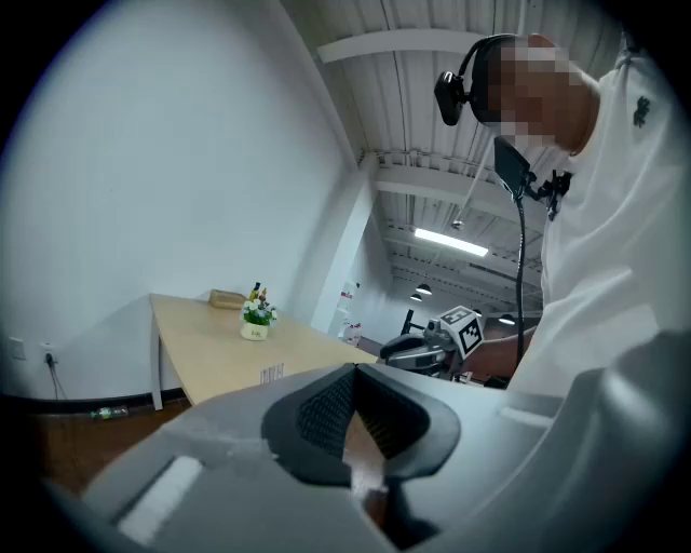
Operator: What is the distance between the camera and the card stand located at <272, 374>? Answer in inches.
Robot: 12.8 inches or so.
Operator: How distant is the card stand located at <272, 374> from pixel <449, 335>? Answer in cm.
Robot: About 39.0 centimeters, straight-line.
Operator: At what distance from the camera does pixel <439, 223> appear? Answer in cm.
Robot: 274.2 centimeters or so.
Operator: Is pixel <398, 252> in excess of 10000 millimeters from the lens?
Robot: No.
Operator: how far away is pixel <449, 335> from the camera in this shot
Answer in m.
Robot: It's 0.280 meters away.
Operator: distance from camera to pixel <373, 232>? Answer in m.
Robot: I'd estimate 3.289 meters.
